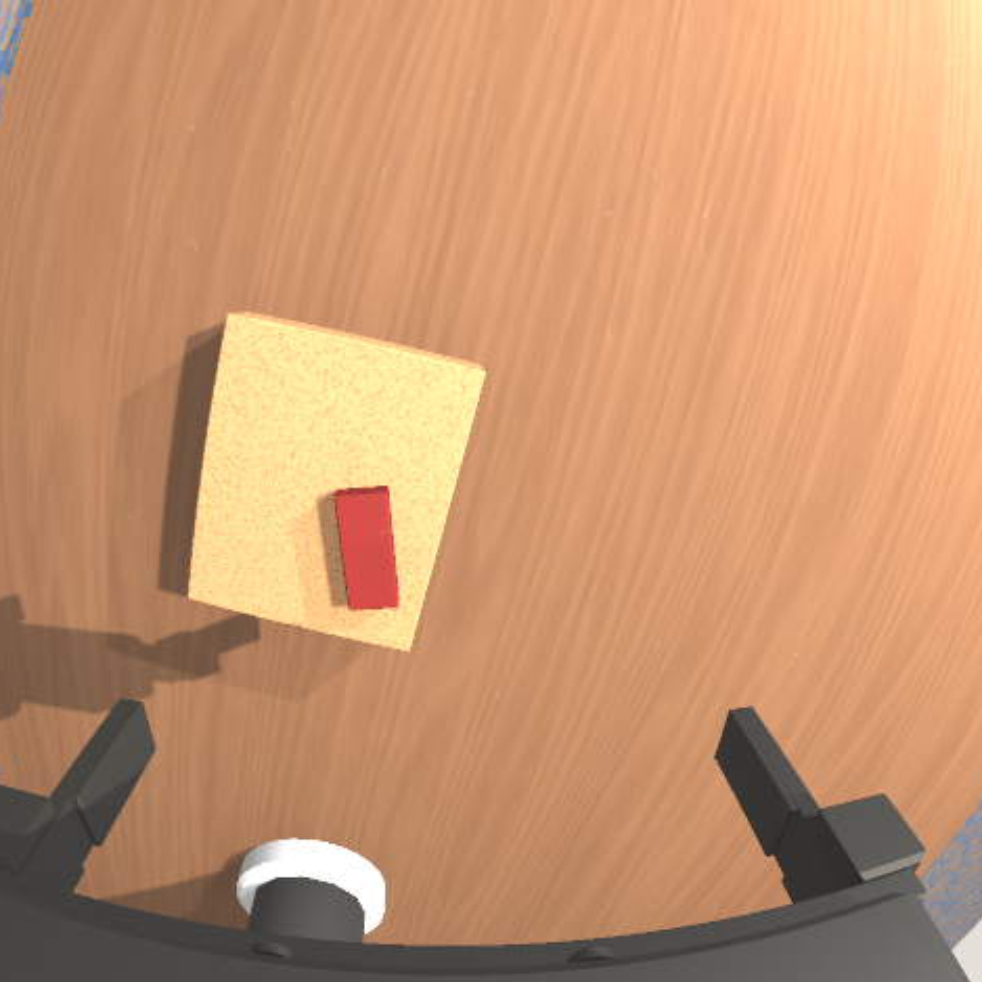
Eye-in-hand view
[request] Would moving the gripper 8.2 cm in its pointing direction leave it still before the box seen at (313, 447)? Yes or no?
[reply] yes
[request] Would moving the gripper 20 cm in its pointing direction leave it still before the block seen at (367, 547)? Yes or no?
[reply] no
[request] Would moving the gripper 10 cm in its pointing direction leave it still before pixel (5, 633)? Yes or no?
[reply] yes
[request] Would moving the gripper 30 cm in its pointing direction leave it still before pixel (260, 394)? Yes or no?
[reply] no
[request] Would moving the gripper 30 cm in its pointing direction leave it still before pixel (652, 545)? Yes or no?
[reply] no
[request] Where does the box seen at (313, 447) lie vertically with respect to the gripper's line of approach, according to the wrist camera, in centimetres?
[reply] up: 2.8 cm
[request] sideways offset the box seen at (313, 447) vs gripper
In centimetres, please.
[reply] left: 4.3 cm
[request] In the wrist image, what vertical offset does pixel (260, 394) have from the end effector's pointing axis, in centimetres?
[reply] up: 4.6 cm
